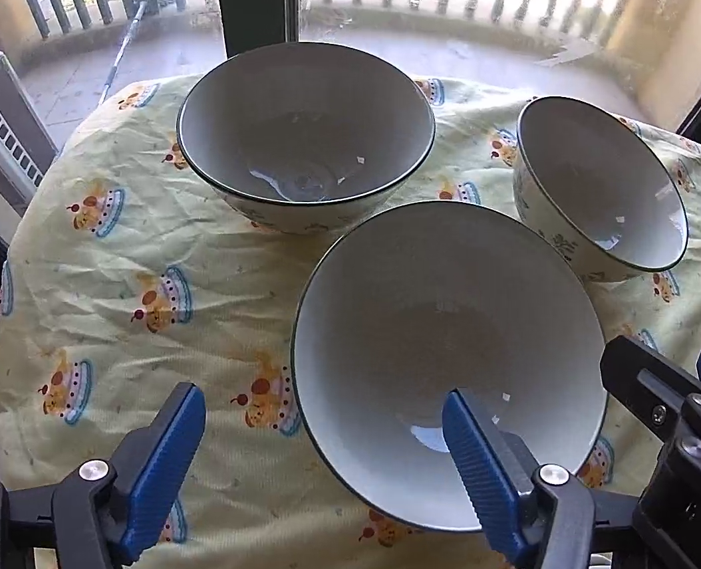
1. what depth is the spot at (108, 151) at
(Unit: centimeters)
About 24.1 centimeters
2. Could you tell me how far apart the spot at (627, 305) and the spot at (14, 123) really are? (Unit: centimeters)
About 154.9 centimeters
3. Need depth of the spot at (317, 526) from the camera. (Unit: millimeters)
About 166 millimeters
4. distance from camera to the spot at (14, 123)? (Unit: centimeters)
About 91.9 centimeters
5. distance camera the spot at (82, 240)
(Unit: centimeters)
About 21.3 centimeters
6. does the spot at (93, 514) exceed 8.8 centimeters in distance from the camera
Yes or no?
No
